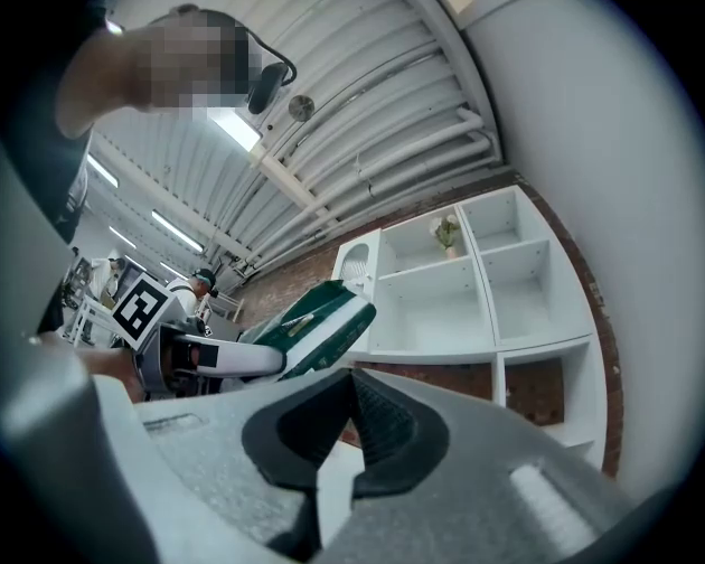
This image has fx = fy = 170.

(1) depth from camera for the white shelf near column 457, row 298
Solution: Its depth is about 0.70 meters.
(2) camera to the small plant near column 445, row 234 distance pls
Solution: Around 0.67 meters.
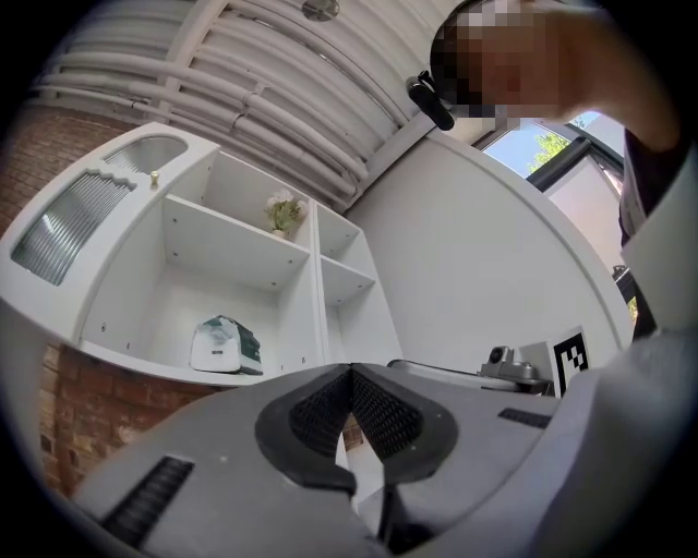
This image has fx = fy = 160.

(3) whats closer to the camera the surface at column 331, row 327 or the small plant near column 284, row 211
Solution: The small plant near column 284, row 211 is closer.
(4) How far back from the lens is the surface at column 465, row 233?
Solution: I'd estimate 0.73 meters.
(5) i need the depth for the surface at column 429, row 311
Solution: The surface at column 429, row 311 sits about 0.77 meters away.
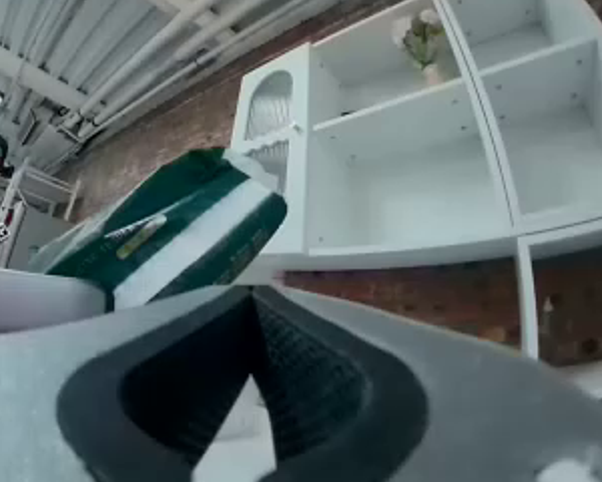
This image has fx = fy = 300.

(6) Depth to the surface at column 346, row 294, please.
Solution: The surface at column 346, row 294 sits about 0.96 meters away.
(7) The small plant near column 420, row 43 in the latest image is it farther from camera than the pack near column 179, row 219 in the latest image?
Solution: Yes
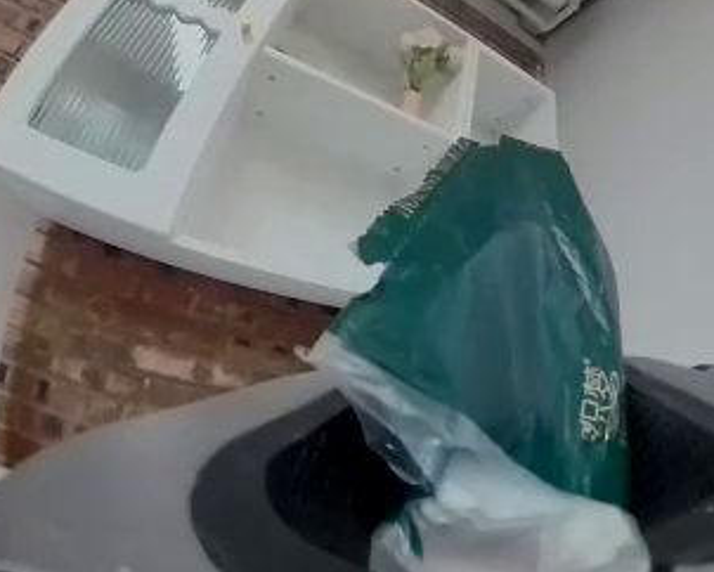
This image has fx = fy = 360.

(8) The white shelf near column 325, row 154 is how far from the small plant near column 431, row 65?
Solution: Around 0.31 meters.
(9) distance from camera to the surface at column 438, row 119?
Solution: 0.72 meters, roughly.
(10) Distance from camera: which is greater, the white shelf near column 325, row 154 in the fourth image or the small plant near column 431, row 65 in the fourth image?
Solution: The white shelf sits farther back.
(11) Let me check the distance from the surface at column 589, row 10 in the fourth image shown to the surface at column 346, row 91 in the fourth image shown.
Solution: The distance is about 1.36 meters.
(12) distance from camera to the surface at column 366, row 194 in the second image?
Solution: The camera is 1.44 meters from the surface at column 366, row 194 in the second image.
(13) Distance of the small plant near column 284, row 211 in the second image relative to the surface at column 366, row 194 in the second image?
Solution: Straight line: 1.15 meters.
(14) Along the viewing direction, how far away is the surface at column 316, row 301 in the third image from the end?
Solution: Roughly 0.37 meters.
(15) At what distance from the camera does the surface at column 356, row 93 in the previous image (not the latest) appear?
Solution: 0.96 meters, roughly.
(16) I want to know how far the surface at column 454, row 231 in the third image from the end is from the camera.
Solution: Roughly 0.78 meters from the viewpoint.
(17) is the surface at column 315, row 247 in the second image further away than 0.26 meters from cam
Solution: Yes
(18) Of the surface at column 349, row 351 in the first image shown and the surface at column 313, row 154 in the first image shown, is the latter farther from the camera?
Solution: Yes
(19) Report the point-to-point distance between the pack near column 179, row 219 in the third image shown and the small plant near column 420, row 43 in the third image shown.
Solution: About 0.77 meters, straight-line.
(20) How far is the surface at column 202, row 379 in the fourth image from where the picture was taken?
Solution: Around 0.75 meters.
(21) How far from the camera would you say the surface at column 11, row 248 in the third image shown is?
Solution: About 1.88 meters from the camera.
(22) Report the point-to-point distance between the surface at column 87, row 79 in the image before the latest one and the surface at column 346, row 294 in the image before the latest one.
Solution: Close to 3.25 meters.
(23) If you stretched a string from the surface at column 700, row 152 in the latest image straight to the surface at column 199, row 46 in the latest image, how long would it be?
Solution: My estimate is 1.16 meters.
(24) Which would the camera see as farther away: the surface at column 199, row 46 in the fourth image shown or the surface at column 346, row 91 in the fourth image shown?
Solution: My answer is the surface at column 346, row 91 in the fourth image shown.
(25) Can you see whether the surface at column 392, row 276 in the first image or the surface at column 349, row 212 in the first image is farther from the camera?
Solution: The surface at column 349, row 212 in the first image, I'd say.
